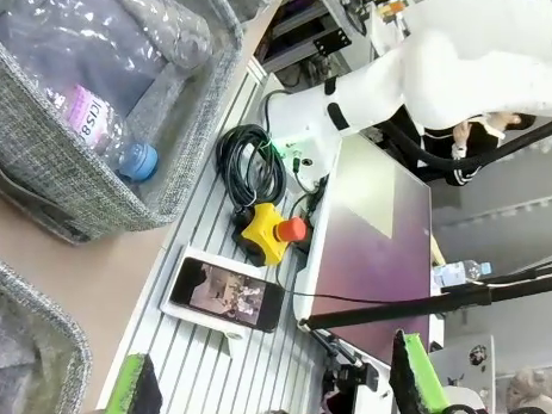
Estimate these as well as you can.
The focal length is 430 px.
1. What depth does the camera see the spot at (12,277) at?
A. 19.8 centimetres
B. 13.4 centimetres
A
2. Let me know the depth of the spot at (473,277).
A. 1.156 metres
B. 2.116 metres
A
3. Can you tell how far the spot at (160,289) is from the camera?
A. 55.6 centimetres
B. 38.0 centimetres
A
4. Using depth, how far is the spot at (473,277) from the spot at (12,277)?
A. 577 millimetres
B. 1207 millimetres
B
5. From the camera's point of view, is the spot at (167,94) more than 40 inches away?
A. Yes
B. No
B
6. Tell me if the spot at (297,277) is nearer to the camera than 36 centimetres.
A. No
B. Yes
A
